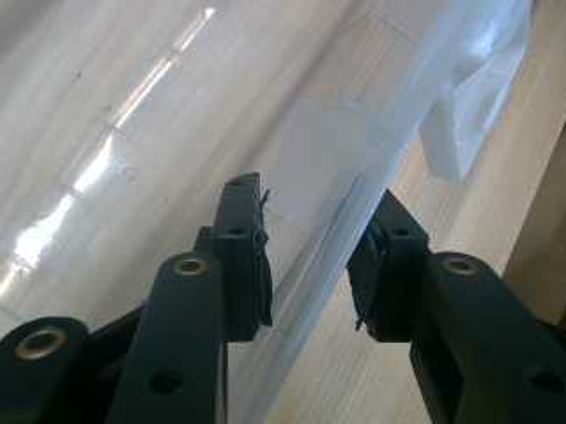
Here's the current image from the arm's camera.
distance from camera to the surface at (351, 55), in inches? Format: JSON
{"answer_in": 7.7}
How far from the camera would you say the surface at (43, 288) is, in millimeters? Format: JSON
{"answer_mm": 151}
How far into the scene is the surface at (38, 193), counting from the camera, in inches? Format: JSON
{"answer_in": 6.2}
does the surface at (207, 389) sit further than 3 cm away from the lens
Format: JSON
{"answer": true}
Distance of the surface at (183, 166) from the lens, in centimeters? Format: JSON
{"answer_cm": 17.0}
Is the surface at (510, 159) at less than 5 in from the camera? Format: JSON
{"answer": false}
